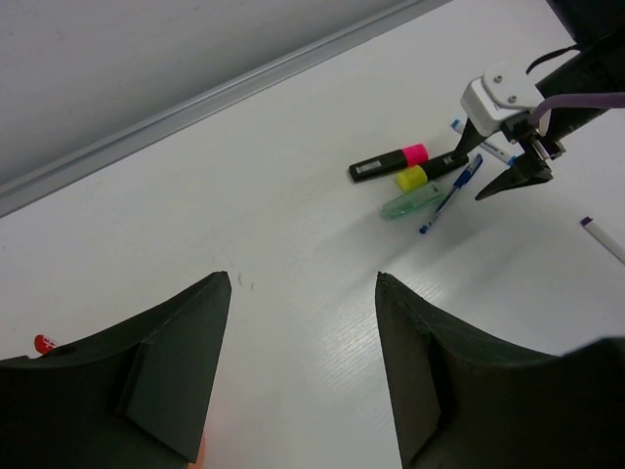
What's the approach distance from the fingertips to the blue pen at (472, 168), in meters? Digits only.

0.312

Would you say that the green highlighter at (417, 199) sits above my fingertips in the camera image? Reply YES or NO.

YES.

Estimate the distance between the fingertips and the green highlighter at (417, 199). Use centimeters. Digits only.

35.5

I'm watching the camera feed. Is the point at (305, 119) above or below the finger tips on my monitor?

Above.

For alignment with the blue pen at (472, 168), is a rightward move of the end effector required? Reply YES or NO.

YES.

